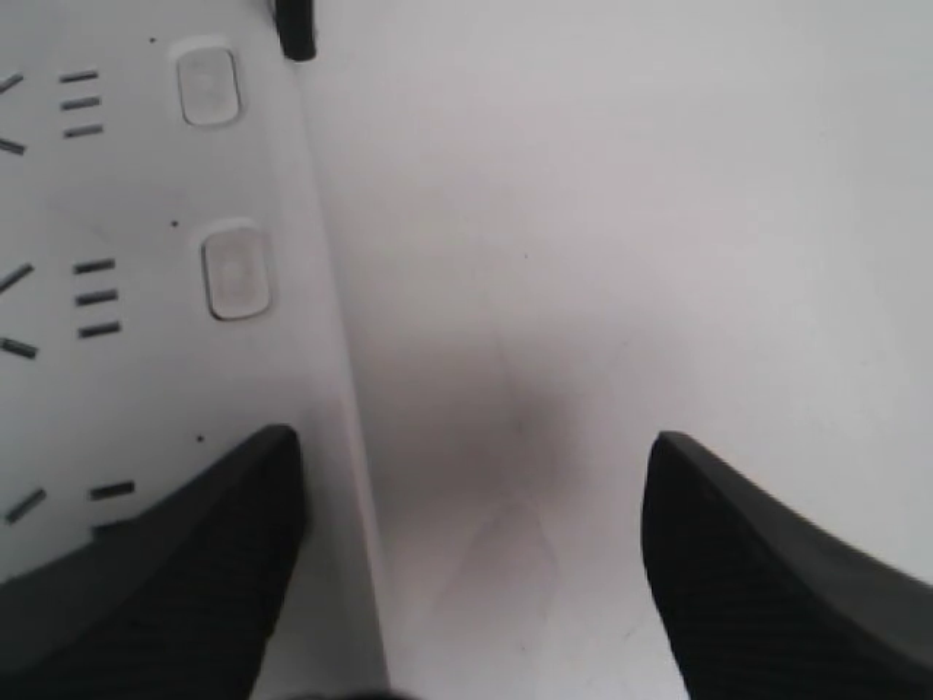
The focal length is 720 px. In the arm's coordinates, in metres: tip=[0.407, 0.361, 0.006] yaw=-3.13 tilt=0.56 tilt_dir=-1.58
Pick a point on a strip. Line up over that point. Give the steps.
Strip: at (24, 270)
Where the gripper would land: (468, 510)
Gap right in the image: about -0.080 m
Gap up in the image: about 0.041 m
Image right, in the arm's axes = (cos(yaw), sin(yaw)) = (cos(-3.13), sin(-3.13)) = (-1.000, -0.012)
Image up, in the arm's axes = (-sin(yaw), cos(yaw)) = (0.012, -1.000)
Move = gap right * image right + gap up * image up = -0.080 * (-1.000, -0.012) + 0.041 * (0.012, -1.000) = (0.080, -0.040) m
New position = tip + move = (0.407, 0.361) + (0.080, -0.040) = (0.487, 0.321) m
Length of the move = sqrt(0.080^2 + (-0.040)^2) = 0.089 m
Lined up before moving (within 0.02 m)? 0.089 >= 0.02, so no
